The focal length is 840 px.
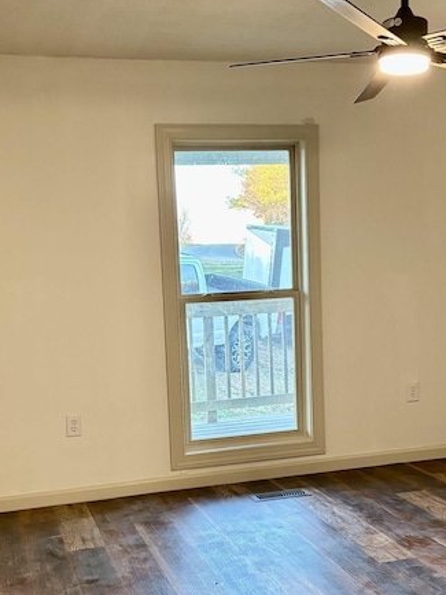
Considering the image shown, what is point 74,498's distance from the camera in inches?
186

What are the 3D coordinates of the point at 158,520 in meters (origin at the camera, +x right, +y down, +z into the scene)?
(-0.34, 1.17, 4.35)

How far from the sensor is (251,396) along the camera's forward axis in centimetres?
515

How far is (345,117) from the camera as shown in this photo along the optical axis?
512 cm

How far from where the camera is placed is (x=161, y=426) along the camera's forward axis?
4870 millimetres

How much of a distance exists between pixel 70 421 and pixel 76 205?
1.20 meters

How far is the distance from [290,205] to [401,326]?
1.04m

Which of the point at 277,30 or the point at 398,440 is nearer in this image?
the point at 277,30

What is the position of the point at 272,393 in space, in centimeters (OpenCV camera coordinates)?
(31, 60, 517)

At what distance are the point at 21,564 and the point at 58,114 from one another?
236cm

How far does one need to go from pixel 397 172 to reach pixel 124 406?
2192mm

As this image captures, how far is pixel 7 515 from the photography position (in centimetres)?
453

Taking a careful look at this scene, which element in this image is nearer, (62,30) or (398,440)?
(62,30)

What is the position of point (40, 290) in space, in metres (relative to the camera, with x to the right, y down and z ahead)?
(-1.00, -0.03, 4.65)

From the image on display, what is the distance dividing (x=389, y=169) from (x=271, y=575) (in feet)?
8.87

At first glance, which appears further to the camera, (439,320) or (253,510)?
(439,320)

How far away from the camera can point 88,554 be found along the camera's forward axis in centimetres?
389

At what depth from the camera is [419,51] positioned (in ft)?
9.65

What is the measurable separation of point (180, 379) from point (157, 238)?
0.82 m

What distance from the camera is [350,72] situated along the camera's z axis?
5.07m

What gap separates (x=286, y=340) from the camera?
519 cm
